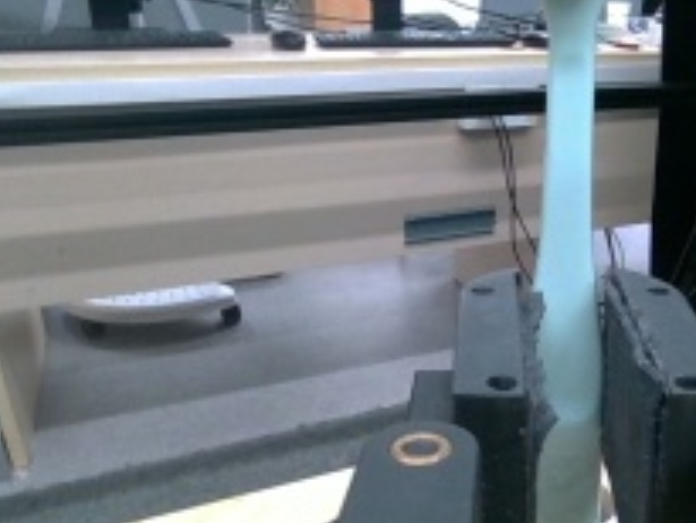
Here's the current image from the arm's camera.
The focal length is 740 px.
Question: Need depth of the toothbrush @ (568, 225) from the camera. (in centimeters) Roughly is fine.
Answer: 10

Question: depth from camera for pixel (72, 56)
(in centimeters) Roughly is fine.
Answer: 143

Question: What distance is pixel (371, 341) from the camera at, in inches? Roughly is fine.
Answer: 74

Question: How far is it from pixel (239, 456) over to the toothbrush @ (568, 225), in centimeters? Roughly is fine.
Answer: 144

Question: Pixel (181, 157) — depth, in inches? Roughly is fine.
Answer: 55

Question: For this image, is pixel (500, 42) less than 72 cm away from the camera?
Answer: no

